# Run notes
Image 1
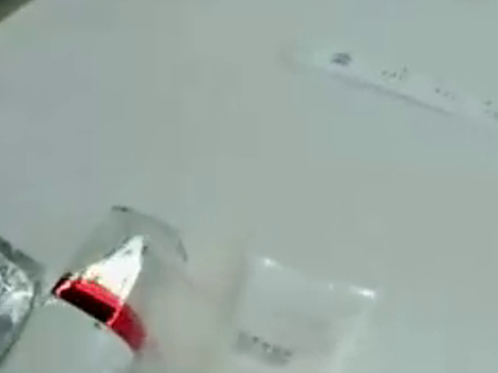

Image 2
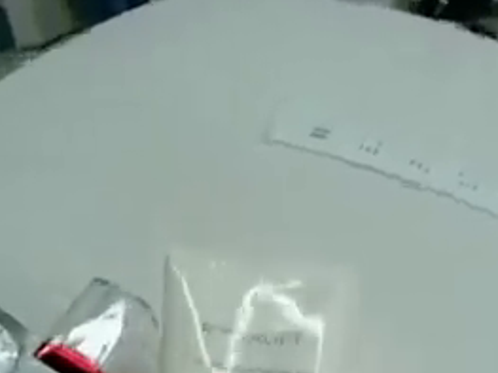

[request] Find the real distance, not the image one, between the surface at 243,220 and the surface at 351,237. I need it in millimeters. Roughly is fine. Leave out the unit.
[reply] 68
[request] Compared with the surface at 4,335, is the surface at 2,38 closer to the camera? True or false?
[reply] false
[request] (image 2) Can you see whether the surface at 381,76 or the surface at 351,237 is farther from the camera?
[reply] surface at 381,76
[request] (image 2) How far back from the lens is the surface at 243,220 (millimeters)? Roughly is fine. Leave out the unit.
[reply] 253
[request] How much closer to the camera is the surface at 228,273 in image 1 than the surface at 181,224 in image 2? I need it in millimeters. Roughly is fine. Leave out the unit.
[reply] 65
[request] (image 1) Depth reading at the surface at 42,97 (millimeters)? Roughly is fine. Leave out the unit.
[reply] 305
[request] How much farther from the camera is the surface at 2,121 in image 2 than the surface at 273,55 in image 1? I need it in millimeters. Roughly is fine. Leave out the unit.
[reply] 86
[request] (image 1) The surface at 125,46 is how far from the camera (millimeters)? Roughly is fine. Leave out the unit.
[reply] 345
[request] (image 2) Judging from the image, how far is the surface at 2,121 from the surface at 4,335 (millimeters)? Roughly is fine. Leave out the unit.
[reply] 306
